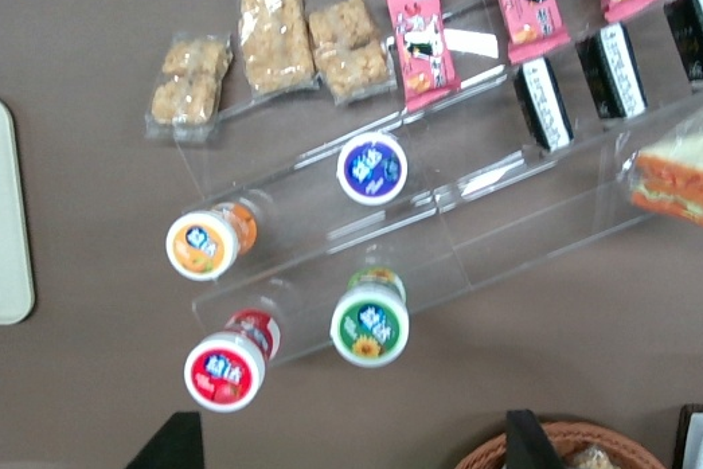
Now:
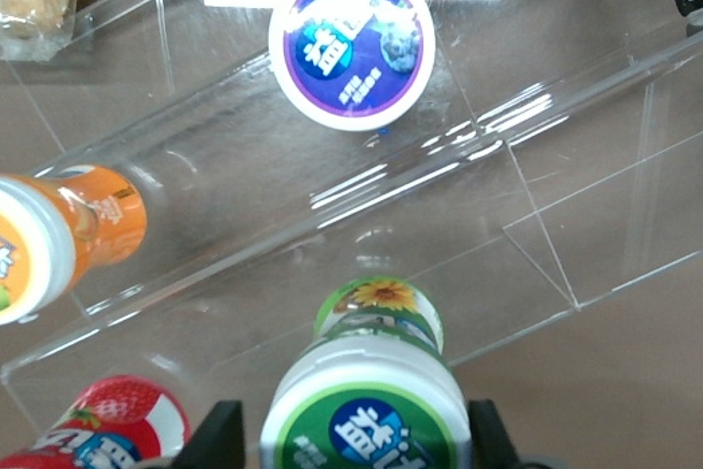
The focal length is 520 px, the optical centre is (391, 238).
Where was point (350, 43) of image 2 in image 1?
[371, 169]
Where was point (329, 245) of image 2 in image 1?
[354, 252]
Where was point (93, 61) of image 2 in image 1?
[219, 137]
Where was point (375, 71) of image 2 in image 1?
[381, 180]
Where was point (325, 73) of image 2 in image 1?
[360, 180]
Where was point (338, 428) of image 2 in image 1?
[361, 314]
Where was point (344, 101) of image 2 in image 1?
[367, 192]
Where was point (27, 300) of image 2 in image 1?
[219, 268]
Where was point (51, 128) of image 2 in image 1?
[189, 174]
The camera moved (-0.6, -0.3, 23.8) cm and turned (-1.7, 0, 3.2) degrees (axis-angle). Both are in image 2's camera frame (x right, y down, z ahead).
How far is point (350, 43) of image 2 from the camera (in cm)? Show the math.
In image 1: (371, 169)
Lens distortion: small
Corrected for the turn = (371, 169) rotated by (1.7, 0, -3.2) degrees = (367, 154)
Disparity in y = 154 - 43 = 111 px
Pixels from centre = 154 - 238 = -84 px
Depth = (focal length * move down - pixels from centre * move ahead) / disparity = (520 * (-0.3) - (-84) * 23.8) / 111 = (-156 - (-1999.2)) / 111 = 1843.2 / 111 = 16.6 cm
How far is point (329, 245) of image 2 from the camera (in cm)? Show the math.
In image 1: (354, 252)
Lens distortion: small
Corrected for the turn = (354, 252) rotated by (1.7, 0, -3.2) degrees = (354, 239)
Disparity in x = 354 - 329 = 25 px
Pixels from centre = 354 - 391 = -37 px
Depth = (focal length * move right - pixels from centre * move ahead) / disparity = (520 * (-0.6) - (-37) * 23.8) / 25 = (-312 - (-880.6)) / 25 = 568.6 / 25 = 22.7 cm
